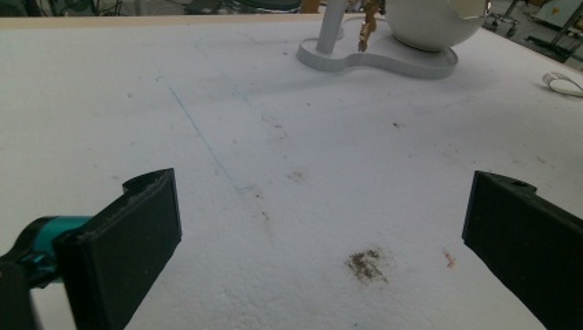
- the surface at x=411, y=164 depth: 9.6 in.
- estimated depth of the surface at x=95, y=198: 6.6 in.
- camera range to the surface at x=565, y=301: 2.5 in.
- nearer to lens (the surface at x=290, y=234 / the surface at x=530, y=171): The surface at x=290, y=234.
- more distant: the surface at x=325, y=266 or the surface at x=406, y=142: The surface at x=406, y=142.
